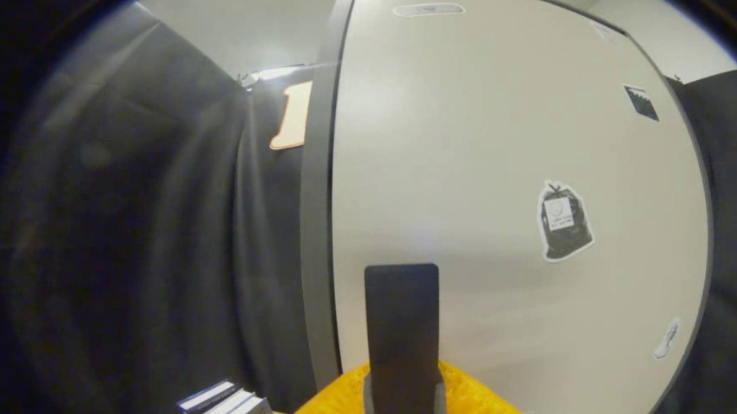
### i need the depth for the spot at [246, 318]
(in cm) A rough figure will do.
Estimated at 66cm.

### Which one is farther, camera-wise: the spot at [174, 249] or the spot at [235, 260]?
Farther: the spot at [235, 260]

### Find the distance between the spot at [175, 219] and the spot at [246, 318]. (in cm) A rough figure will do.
About 36cm.

